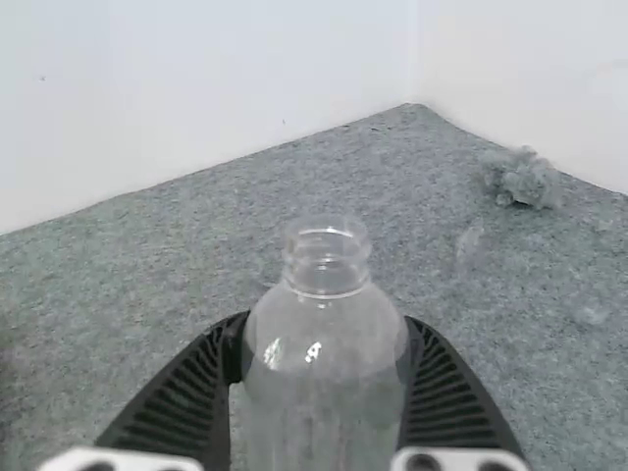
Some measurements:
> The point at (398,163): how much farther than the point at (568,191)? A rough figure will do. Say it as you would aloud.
Seven centimetres
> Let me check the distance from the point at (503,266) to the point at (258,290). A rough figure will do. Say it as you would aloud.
Twenty centimetres
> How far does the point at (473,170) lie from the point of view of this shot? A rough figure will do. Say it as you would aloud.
Forty-nine centimetres
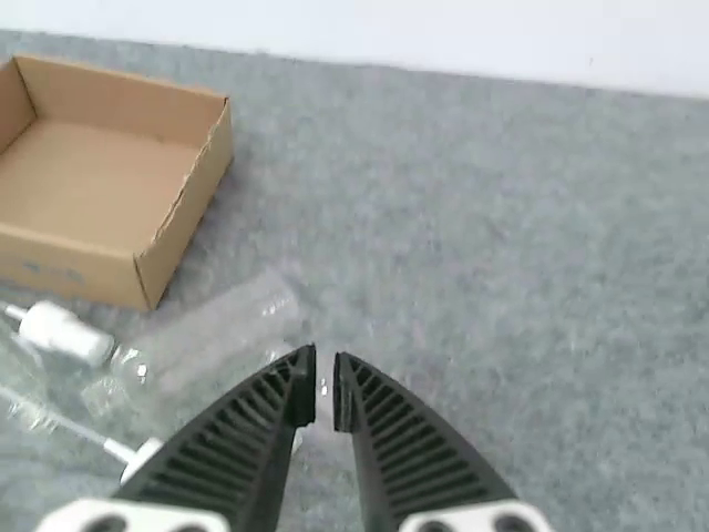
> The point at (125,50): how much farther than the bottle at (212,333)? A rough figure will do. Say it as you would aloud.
Eighteen centimetres
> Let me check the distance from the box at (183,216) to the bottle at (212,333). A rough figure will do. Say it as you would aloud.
Seven centimetres
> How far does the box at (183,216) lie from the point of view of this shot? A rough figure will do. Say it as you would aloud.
Thirty-one centimetres
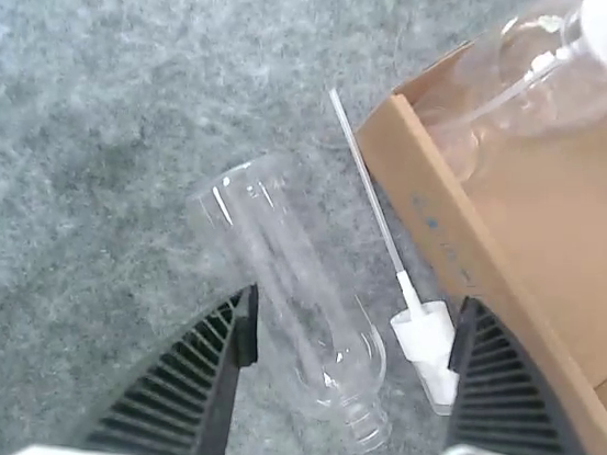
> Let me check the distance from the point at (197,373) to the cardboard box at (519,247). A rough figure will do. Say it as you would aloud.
Twenty-one centimetres
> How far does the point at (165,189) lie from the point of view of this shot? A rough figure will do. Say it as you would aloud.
Twenty-three centimetres
